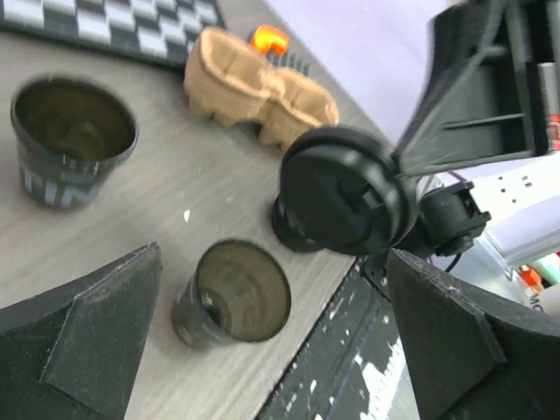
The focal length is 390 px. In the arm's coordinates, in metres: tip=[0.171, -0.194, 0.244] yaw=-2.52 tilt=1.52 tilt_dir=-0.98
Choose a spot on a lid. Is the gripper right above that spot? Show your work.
Lid: pixel (349, 201)
Where the gripper would land: (113, 377)
Offset right in the image ≈ 0.058 m
Offset up in the image ≈ 0.059 m
Image right, in the arm's axes = (cos(yaw), sin(yaw)) = (cos(-2.52), sin(-2.52)) = (-0.813, -0.582)
Image up, in the arm's axes = (-sin(yaw), cos(yaw)) = (0.582, -0.813)
Move = offset right × image right + offset up × image up = 0.058 × (-0.813, -0.582) + 0.059 × (0.582, -0.813) = (-0.013, -0.082) m
Goal = tip + move = (0.171, -0.194) + (-0.013, -0.082) = (0.158, -0.276) m
Distance to move = √((-0.013)² + (-0.082)²) = 0.083 m
Lined up (within 0.02 m)? 0.083 ≥ 0.02, so no
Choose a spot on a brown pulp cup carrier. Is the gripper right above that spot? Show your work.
Brown pulp cup carrier: pixel (239, 89)
Where the gripper would land: (113, 377)
Offset right in the image ≈ 0.043 m
Offset up in the image ≈ 0.307 m
Image right, in the arm's axes = (cos(yaw), sin(yaw)) = (cos(-2.52), sin(-2.52)) = (-0.813, -0.582)
Image up, in the arm's axes = (-sin(yaw), cos(yaw)) = (0.582, -0.813)
Move = offset right × image right + offset up × image up = 0.043 × (-0.813, -0.582) + 0.307 × (0.582, -0.813) = (0.144, -0.275) m
Goal = tip + move = (0.171, -0.194) + (0.144, -0.275) = (0.315, -0.469) m
Distance to move = √(0.144² + (-0.275)²) = 0.310 m
Lined up (within 0.02 m)? 0.310 ≥ 0.02, so no
